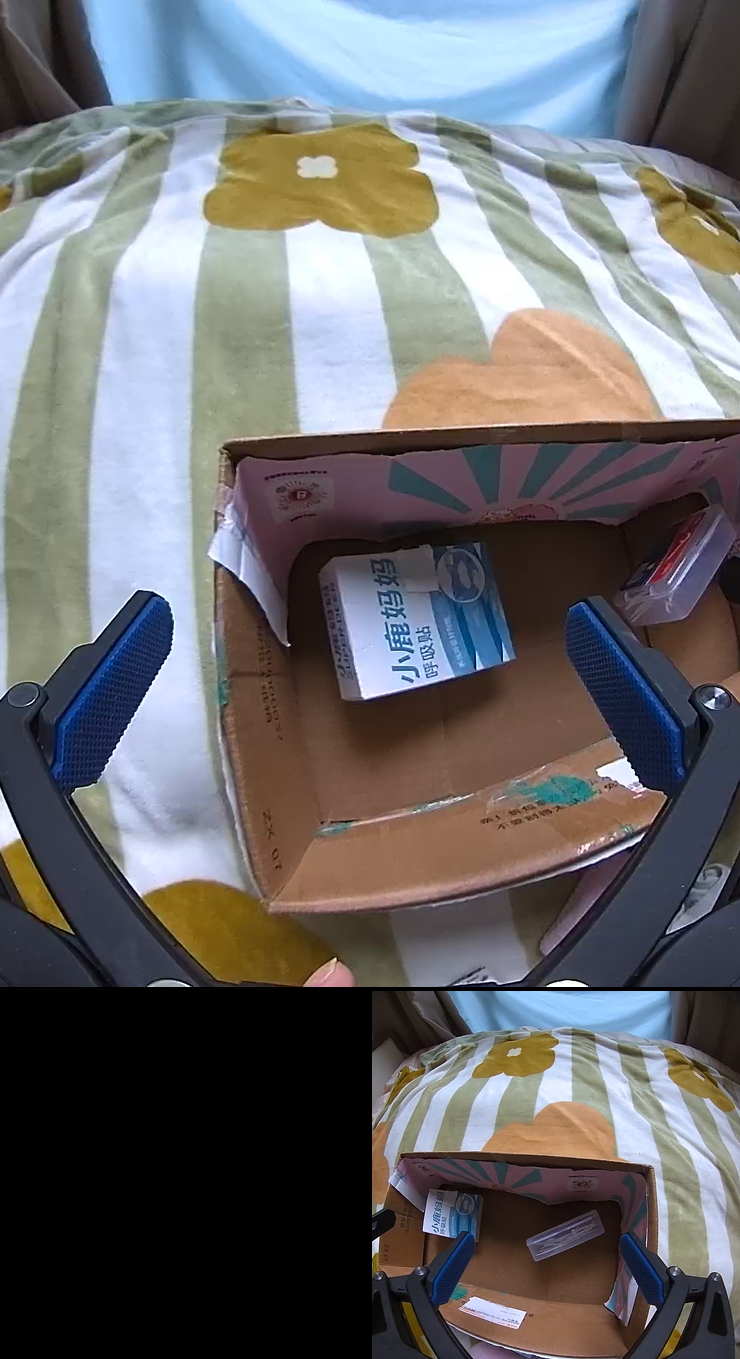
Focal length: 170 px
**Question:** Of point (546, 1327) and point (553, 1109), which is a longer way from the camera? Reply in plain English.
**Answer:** I'd go with point (553, 1109).

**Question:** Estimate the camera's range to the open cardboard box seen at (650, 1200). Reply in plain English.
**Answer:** It's roughly 126 mm from the lens.

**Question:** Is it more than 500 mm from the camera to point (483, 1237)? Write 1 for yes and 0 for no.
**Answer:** 0

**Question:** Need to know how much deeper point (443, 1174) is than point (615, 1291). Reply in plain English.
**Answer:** by 51 mm

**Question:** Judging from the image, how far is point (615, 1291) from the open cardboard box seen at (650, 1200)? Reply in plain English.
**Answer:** ~115 mm

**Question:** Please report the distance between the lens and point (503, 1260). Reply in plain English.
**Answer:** 206 mm from the camera.

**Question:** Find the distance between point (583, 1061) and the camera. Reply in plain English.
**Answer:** Somewhere near 368 mm.

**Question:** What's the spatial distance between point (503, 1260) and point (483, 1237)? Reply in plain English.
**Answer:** About 44 mm apart.

